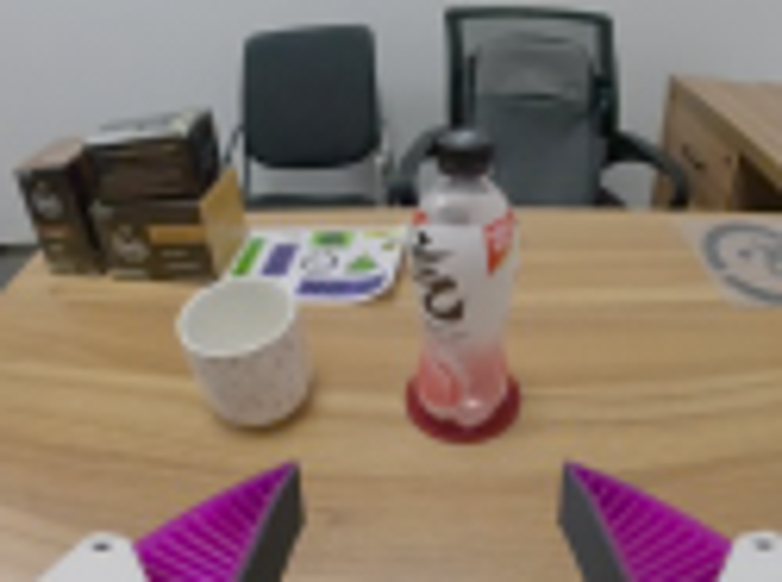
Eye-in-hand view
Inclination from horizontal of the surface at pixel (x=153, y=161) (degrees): 89
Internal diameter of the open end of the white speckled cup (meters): 0.083
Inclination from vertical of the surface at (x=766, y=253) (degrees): 90
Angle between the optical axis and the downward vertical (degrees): 53
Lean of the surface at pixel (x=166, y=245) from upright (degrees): 2
